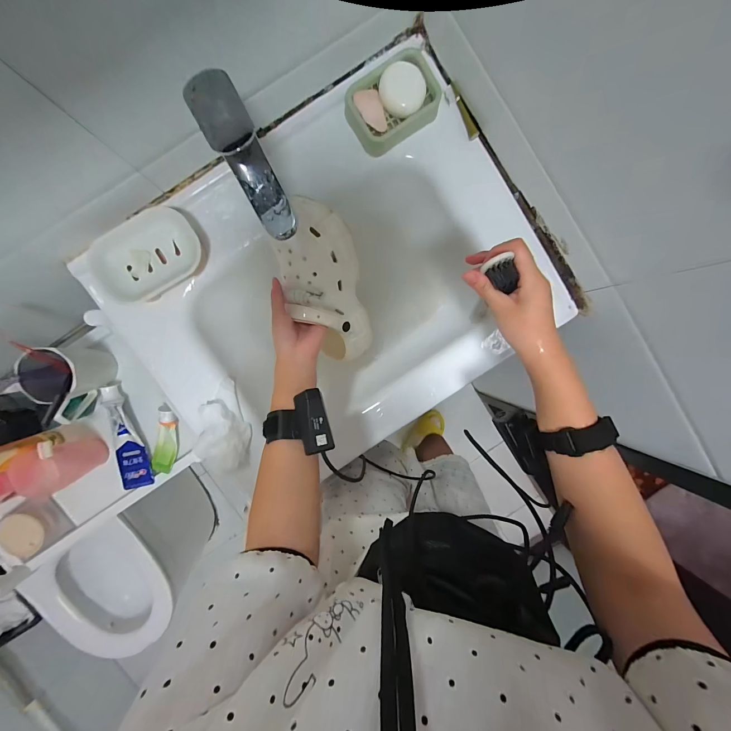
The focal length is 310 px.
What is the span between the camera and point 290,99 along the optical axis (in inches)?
16.86

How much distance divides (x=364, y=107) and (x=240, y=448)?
0.52m

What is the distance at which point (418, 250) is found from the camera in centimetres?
55.5

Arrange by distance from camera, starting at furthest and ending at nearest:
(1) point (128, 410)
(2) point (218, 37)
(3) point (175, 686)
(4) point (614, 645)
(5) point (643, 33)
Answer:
1. (1) point (128, 410)
2. (2) point (218, 37)
3. (5) point (643, 33)
4. (4) point (614, 645)
5. (3) point (175, 686)

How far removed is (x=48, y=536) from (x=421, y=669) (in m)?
0.72

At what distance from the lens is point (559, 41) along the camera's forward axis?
337 millimetres

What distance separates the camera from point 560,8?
1.058 ft

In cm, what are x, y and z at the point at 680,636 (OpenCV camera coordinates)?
(21.8, 18.7, 21.6)

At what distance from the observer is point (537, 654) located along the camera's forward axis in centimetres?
22.2

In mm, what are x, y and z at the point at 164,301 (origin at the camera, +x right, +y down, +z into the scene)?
(-299, -95, 465)

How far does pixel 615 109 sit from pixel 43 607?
5.551 ft

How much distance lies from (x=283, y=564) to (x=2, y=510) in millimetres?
692

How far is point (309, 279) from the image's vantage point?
42.4cm

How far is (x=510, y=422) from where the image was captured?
344mm

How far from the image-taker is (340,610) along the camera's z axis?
25.3 cm

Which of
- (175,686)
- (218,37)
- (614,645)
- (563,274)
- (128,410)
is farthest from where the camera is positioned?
(128,410)

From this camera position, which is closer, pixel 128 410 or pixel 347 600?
pixel 347 600

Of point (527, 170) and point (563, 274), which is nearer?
point (527, 170)

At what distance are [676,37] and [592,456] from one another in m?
0.38

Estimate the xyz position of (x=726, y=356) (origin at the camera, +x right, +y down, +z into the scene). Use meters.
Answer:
(0.445, -0.011, 0.385)

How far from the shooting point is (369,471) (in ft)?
1.88

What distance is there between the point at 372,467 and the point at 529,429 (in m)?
0.34

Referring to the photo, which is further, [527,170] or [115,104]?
[527,170]
